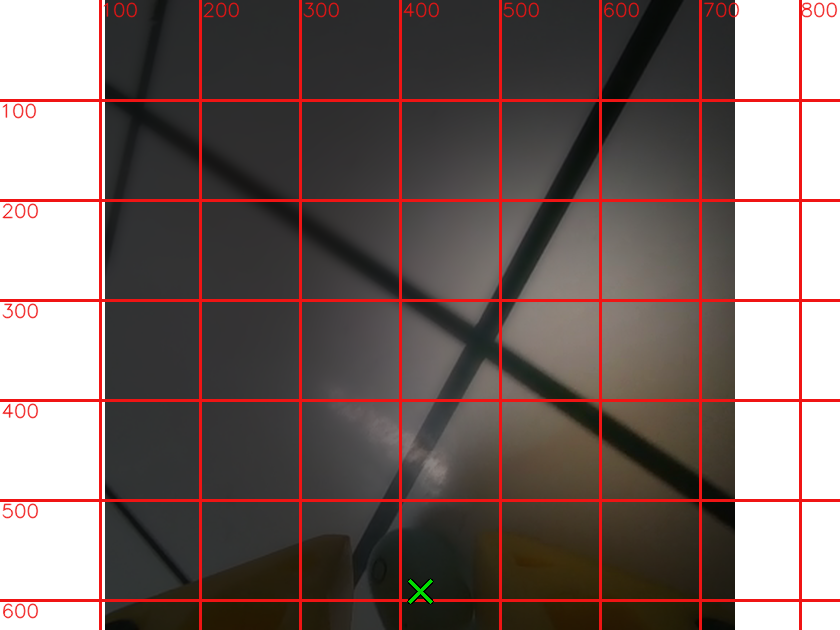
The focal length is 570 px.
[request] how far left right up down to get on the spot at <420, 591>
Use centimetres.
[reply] 0.1 centimeters right / 0.5 centimeters down
